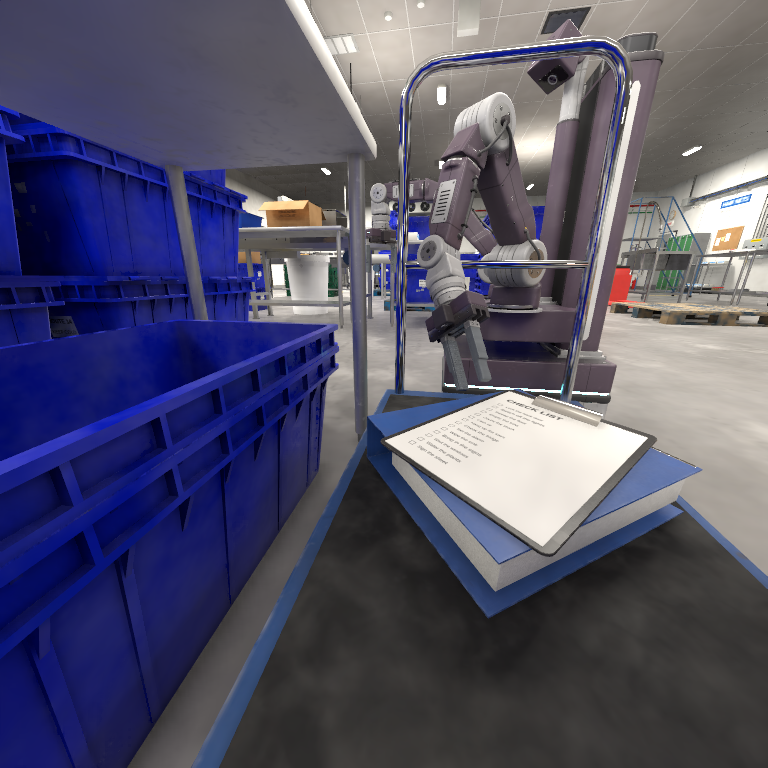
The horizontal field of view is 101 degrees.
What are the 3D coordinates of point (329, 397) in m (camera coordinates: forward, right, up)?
(1.256, -0.215, -0.053)

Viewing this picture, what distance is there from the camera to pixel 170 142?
635 millimetres

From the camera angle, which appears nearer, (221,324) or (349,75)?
(221,324)

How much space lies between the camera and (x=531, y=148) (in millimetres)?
8412

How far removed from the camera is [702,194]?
407.50 inches

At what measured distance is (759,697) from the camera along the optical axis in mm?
225

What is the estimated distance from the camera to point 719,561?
334 mm

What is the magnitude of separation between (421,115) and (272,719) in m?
8.820

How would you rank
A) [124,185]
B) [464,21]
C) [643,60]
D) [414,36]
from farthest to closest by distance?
1. [414,36]
2. [464,21]
3. [124,185]
4. [643,60]

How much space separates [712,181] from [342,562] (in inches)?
614.62

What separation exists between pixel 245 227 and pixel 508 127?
2905 millimetres

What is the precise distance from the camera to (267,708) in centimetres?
21.9

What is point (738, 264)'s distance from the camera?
8.934 meters

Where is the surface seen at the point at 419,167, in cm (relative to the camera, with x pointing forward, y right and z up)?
(989.3, 110.5, 674.2)

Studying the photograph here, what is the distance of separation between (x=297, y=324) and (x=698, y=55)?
8170 mm

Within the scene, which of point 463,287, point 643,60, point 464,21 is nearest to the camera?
point 463,287

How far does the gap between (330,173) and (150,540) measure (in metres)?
12.237

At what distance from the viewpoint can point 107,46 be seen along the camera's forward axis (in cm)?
37.0

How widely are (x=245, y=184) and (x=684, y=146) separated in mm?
12672

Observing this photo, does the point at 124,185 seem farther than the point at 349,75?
No

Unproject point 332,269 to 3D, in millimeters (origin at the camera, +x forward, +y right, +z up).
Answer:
(7468, -1211, 2692)

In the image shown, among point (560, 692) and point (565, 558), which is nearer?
point (560, 692)

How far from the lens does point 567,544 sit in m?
0.311
